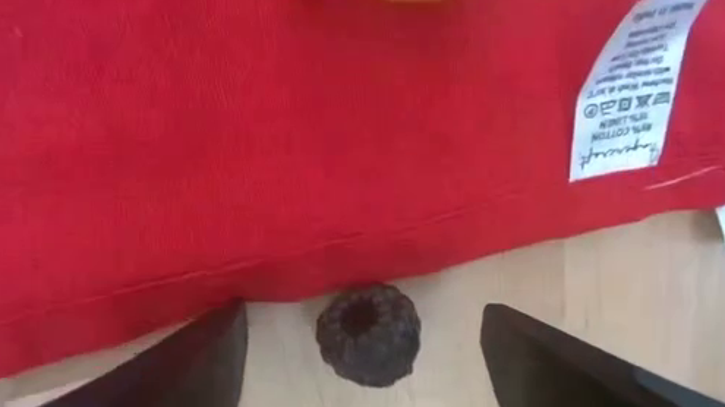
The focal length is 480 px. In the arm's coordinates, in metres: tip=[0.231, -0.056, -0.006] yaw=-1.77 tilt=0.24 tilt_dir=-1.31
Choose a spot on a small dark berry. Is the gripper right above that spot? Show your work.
Small dark berry: at (366, 334)
Going straight down, the gripper lands at: (367, 334)
Error right in the image: about -0.003 m
Error up in the image: about 0.004 m
Image right, in the arm's axes = (cos(yaw), sin(yaw)) = (cos(-1.77), sin(-1.77)) = (-0.198, -0.980)
Image up, in the arm's axes = (-sin(yaw), cos(yaw)) = (0.980, -0.198)
Move = error right * image right + error up * image up = -0.003 * (-0.198, -0.980) + 0.004 * (0.980, -0.198) = (0.005, 0.002) m
Target = tip + move = (0.231, -0.056) + (0.005, 0.002) = (0.236, -0.054) m
Length of the move = sqrt(0.005^2 + 0.002^2) = 0.005 m
Lined up (within 0.02 m)? 0.005 < 0.02, so yes
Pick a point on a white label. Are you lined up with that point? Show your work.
White label: at (631, 79)
Going straight down, the gripper lands at: (367, 334)
Error right in the image: about 0.061 m
Error up in the image: about 0.057 m
Image right, in the arm's axes = (cos(yaw), sin(yaw)) = (cos(-1.77), sin(-1.77)) = (-0.198, -0.980)
Image up, in the arm's axes = (-sin(yaw), cos(yaw)) = (0.980, -0.198)
Move = error right * image right + error up * image up = 0.061 * (-0.198, -0.980) + 0.057 * (0.980, -0.198) = (0.044, -0.071) m
Target = tip + move = (0.231, -0.056) + (0.044, -0.071) = (0.275, -0.127) m
Length of the move = sqrt(0.044^2 + (-0.071)^2) = 0.084 m
Lined up (within 0.02 m)? 0.084 >= 0.02, so no
